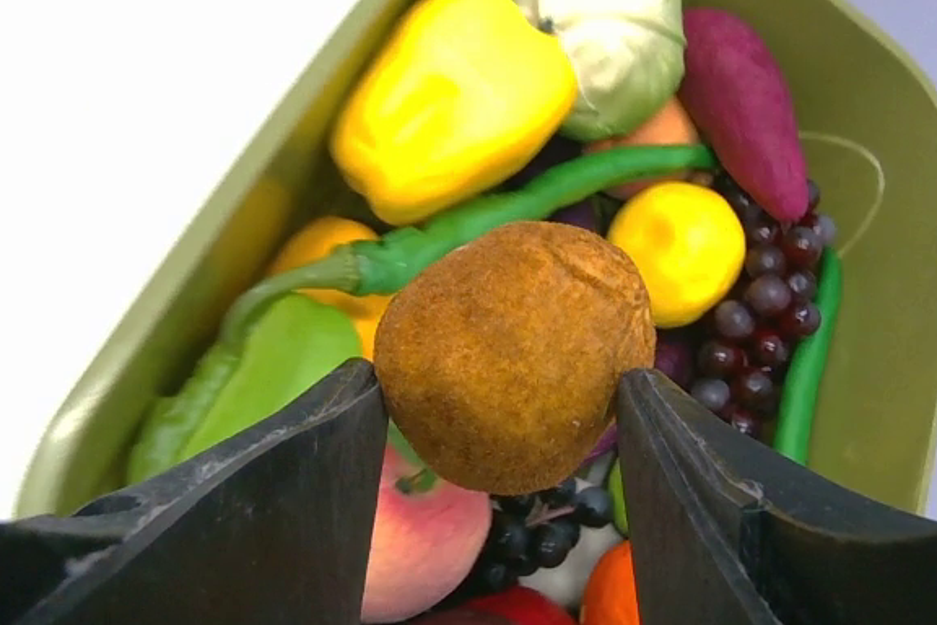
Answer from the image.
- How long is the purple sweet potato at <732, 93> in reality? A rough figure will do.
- Approximately 0.12 m.
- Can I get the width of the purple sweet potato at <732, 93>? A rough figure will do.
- Approximately 0.04 m.
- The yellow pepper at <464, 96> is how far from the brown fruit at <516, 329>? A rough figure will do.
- Approximately 0.15 m.
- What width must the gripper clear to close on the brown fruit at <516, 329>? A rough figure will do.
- Approximately 0.04 m.
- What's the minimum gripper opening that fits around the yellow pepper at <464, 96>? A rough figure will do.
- Approximately 0.09 m.
